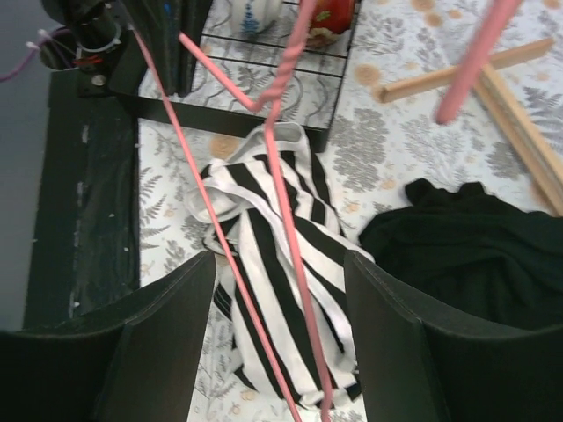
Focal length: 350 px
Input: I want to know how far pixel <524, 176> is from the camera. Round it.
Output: approx. 0.45m
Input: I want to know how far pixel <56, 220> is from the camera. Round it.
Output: approx. 0.43m
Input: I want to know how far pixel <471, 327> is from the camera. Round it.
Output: approx. 0.07m
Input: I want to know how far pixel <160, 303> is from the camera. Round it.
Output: approx. 0.09m
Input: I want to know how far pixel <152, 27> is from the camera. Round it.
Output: approx. 0.20m
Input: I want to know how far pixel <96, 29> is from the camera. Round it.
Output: approx. 0.48m
